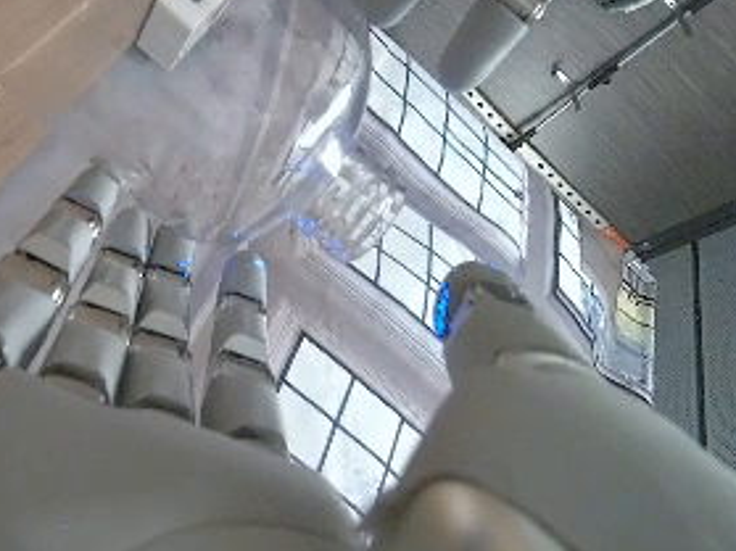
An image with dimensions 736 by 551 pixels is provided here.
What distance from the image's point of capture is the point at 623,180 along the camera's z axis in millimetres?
2246

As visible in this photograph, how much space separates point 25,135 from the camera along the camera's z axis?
1.389 ft

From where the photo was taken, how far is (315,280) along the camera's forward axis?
62.9cm

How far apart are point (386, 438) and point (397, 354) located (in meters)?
0.09

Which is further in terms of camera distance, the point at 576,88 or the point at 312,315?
the point at 576,88

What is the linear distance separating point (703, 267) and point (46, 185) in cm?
213.2

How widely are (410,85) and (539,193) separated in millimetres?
274

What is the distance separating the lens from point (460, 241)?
83.6cm

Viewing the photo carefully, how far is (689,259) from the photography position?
2237 mm

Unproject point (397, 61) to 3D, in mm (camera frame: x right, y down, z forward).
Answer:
(34, -297, 924)

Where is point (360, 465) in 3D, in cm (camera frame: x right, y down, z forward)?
(-1.2, 16.5, 57.1)

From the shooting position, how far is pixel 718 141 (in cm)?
211.5

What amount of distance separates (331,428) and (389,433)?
72 mm

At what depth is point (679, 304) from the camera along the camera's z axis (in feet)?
6.97

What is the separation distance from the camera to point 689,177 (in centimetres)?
220.3
